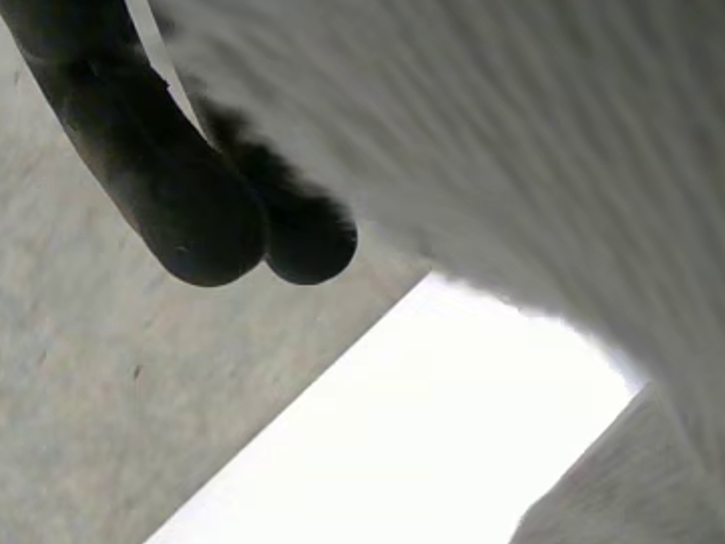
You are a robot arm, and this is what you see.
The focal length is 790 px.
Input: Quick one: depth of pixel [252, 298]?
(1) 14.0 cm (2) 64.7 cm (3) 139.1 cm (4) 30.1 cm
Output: (2)
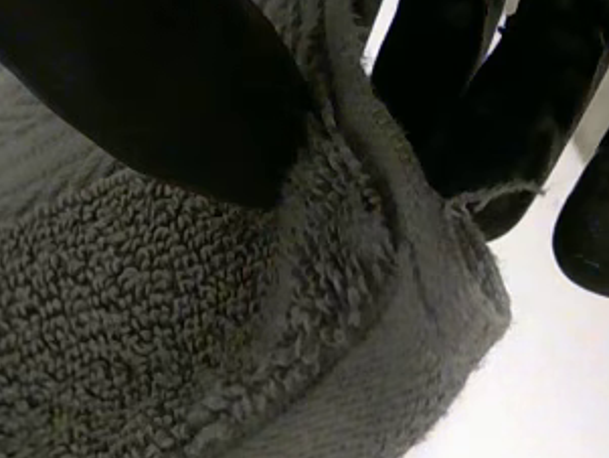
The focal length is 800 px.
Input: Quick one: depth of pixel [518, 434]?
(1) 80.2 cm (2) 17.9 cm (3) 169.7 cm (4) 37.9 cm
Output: (4)
